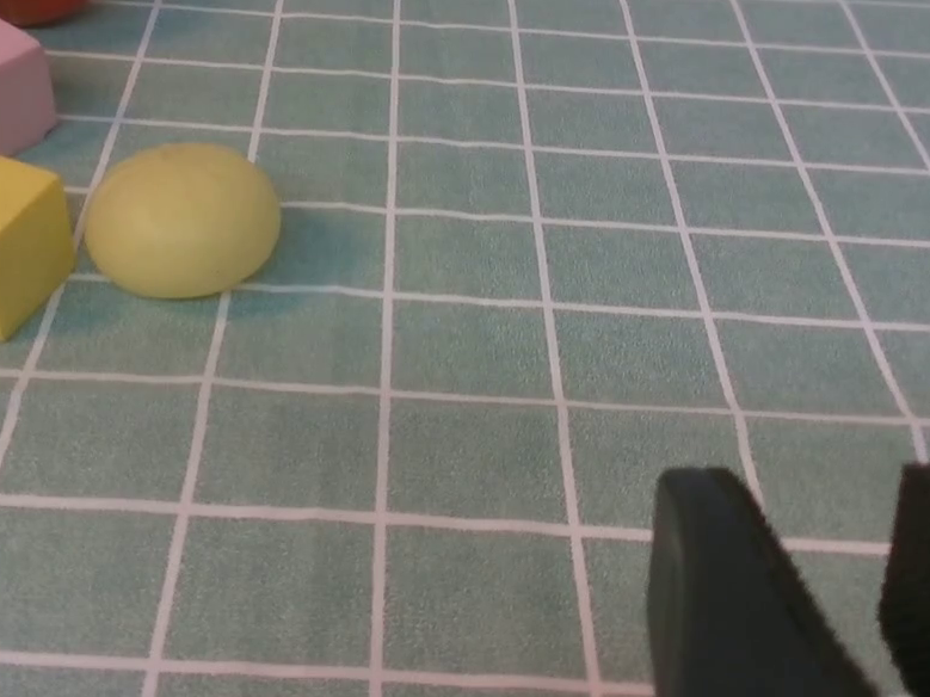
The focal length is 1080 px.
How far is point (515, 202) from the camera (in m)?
0.366
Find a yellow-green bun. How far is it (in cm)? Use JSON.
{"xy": [180, 223], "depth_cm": 29.8}
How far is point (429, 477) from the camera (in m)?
0.278
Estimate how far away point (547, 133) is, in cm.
39.8
